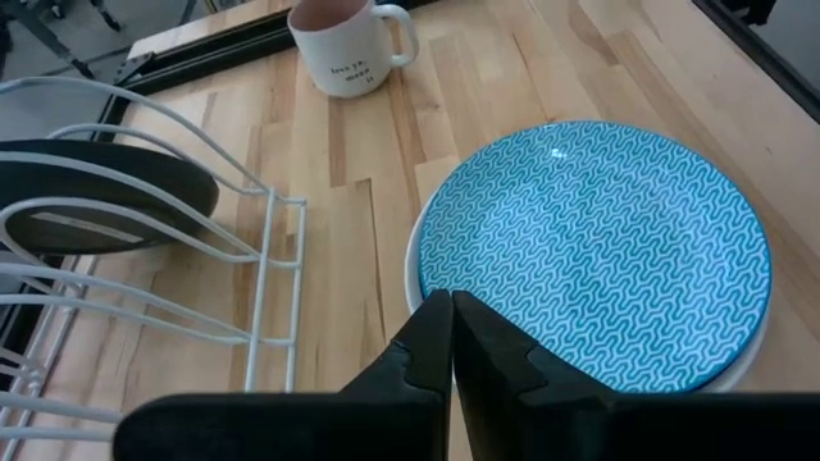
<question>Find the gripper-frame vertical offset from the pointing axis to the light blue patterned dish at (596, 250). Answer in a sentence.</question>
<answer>The up/down offset of the light blue patterned dish at (596, 250) from the tool axis, in the tool frame, is 5 cm down.</answer>
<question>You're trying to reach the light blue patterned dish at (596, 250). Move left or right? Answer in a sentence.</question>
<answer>With the gripper as reference, the light blue patterned dish at (596, 250) sits to the right.</answer>
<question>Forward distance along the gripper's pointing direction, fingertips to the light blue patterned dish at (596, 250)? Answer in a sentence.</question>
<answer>The forward offset of the light blue patterned dish at (596, 250) from the gripper's fingertips along the approach axis is 17 cm.</answer>
